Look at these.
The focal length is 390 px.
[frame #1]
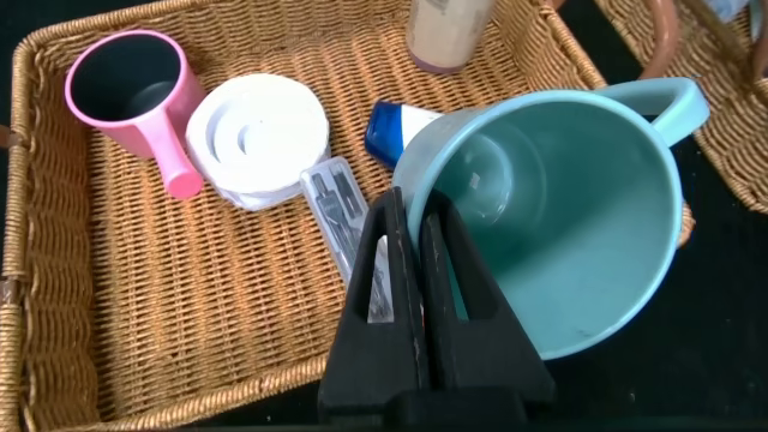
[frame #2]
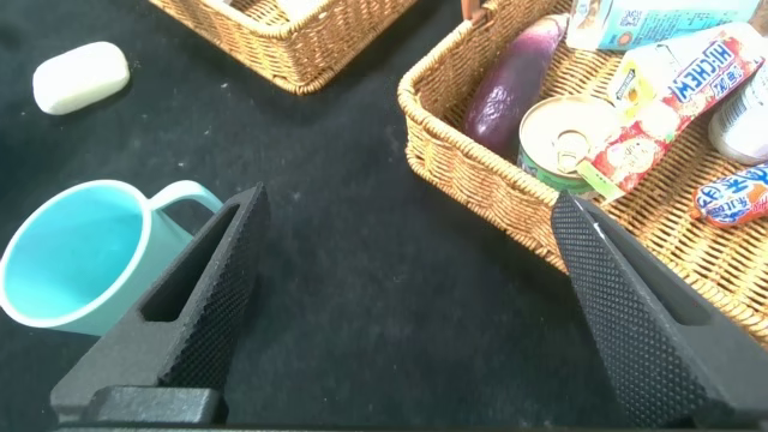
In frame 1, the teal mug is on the right.
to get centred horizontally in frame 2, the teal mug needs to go right.
